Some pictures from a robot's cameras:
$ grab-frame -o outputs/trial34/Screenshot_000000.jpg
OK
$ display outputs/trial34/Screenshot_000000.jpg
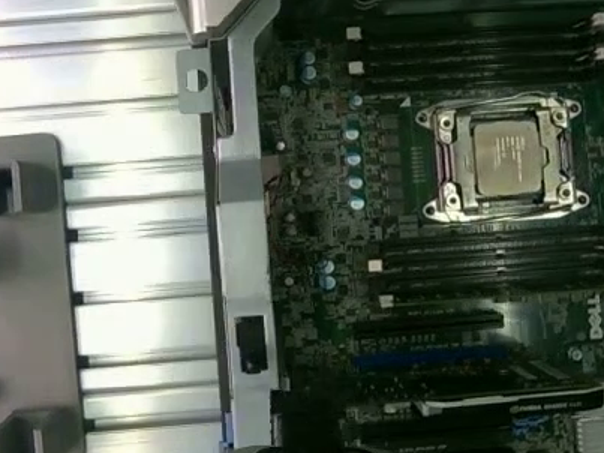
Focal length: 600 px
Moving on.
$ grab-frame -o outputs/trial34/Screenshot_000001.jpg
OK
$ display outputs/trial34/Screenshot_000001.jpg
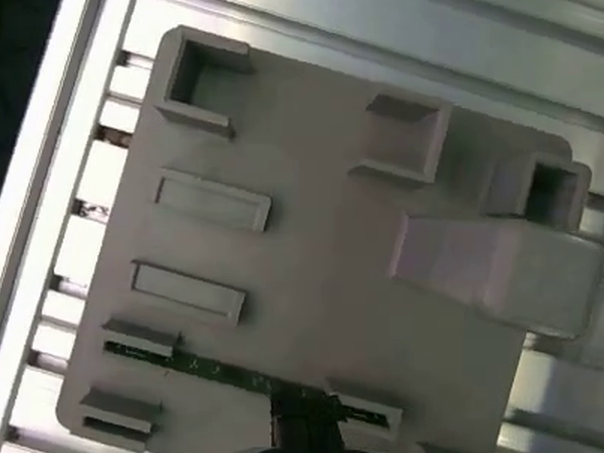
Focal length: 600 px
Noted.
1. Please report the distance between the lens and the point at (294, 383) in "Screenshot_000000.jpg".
0.358 m
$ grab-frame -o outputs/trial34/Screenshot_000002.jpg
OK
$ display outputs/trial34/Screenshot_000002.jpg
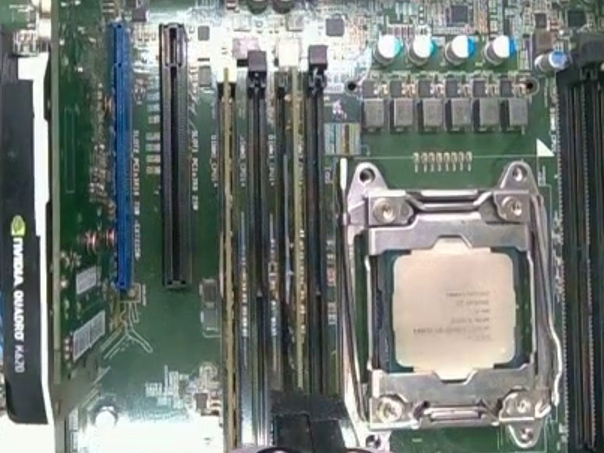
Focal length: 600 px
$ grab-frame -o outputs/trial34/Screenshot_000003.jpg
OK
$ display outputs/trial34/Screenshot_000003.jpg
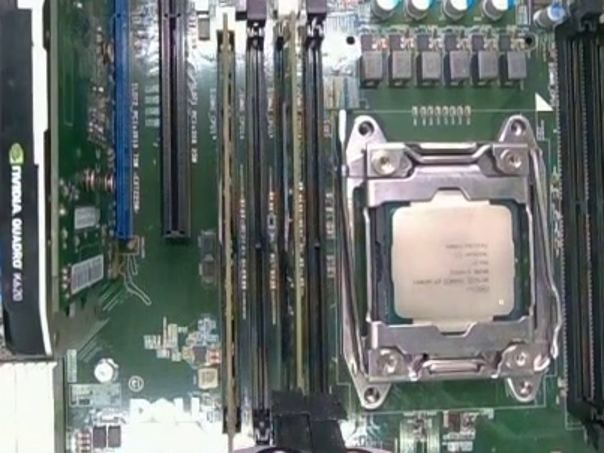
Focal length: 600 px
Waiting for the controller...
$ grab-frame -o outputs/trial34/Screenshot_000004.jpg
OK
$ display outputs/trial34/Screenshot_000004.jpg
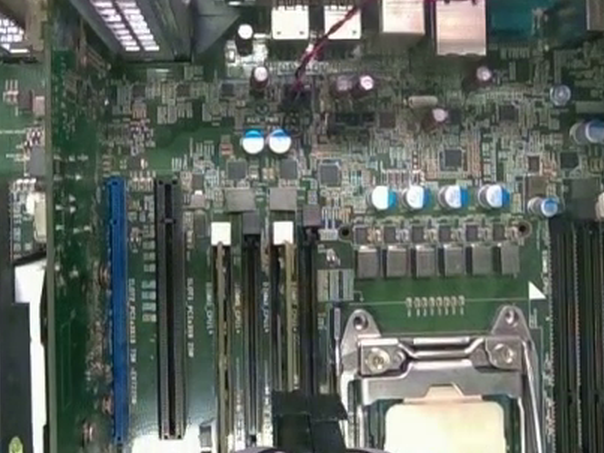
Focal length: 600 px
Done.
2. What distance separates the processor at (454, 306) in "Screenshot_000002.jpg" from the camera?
0.211 m
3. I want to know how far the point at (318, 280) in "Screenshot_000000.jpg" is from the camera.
0.359 m
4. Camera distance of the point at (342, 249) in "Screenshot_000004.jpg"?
0.218 m
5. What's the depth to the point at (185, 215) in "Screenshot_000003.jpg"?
0.203 m
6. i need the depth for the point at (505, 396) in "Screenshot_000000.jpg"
0.298 m
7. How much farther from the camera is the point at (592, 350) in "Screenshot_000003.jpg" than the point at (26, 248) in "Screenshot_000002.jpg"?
0.086 m
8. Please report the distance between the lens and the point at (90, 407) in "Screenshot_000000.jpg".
0.370 m
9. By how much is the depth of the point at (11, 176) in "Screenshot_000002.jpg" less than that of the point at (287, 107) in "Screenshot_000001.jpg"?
0.161 m
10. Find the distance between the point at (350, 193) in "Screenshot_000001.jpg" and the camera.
0.299 m
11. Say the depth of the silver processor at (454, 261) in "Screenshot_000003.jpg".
0.210 m
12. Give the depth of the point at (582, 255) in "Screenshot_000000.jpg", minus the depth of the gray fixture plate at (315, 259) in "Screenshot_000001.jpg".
0.070 m
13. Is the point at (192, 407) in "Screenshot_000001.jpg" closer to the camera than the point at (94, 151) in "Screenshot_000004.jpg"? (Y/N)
N
